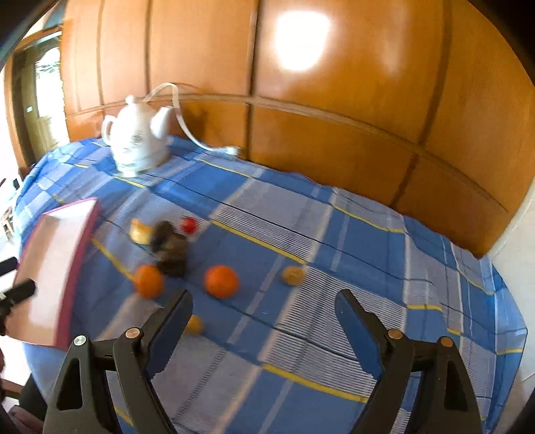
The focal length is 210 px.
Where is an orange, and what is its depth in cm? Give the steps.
Position in the image: (221, 281)
Edge pixels: (203, 282), (239, 282)
Apparent size = 239 − 203 = 36 px
Physical size ≈ 4.2 cm
Distance from the camera = focal length × physical size / apparent size = 210 × 4.2 / 36 = 24.5 cm
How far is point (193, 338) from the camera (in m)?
0.20
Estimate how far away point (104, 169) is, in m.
0.44
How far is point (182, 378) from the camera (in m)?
0.17
